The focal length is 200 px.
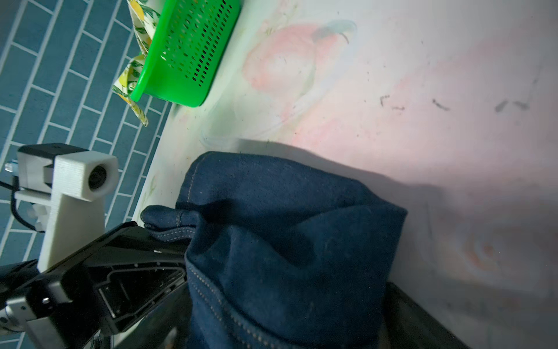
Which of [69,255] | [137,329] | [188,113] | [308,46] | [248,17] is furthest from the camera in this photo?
[188,113]

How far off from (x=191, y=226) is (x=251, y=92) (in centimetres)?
16.0

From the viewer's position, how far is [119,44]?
1.720 ft

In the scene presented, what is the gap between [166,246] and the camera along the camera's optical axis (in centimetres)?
15.1

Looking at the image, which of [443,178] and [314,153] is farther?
[314,153]

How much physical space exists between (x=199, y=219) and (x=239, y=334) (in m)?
0.087

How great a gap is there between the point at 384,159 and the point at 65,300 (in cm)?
21.4

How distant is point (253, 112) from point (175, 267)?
0.530 ft

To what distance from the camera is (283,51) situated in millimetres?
214

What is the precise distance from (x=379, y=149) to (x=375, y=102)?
1.19 inches

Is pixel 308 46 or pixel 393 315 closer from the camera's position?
pixel 393 315

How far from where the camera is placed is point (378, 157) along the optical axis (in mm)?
116

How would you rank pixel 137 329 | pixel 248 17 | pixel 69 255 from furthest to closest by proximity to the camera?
pixel 248 17
pixel 69 255
pixel 137 329

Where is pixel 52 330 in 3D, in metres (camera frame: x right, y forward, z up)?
(-0.145, 0.123, -0.088)

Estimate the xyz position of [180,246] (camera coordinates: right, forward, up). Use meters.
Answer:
(-0.078, 0.153, -0.049)

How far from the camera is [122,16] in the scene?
0.517m

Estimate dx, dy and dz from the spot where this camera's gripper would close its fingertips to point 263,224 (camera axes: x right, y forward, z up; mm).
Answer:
(-13, 48, 20)

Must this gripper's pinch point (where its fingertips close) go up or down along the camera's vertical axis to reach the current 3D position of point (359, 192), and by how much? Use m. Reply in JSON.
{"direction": "up", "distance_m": 0.044}

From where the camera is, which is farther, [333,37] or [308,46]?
[308,46]

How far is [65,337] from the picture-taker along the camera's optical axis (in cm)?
12.6

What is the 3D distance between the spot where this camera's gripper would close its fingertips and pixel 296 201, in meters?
0.053

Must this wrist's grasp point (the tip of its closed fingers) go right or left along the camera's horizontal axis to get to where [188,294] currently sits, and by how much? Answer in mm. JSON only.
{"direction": "left", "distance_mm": 45}

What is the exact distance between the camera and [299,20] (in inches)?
8.09

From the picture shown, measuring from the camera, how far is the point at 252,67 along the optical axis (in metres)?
0.256

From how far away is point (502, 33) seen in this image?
0.296 feet

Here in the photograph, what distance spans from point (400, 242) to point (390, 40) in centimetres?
11.9

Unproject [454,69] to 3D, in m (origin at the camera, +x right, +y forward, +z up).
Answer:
(0.089, 0.100, 0.053)
